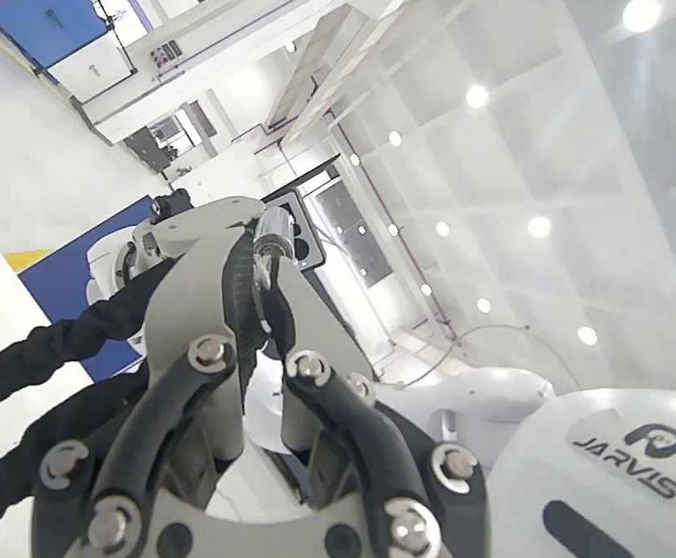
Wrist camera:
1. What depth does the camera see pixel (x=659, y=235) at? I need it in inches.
I'd estimate 163.3 in.
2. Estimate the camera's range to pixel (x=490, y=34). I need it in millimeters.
It's about 4474 mm away.
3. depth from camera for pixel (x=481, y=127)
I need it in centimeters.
Around 517.2 cm.
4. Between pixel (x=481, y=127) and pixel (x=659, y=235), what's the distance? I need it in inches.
Roughly 86.4 in in a straight line.
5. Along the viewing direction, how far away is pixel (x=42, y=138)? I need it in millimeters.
I'd estimate 2922 mm.
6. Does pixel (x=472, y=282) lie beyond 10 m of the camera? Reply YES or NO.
NO
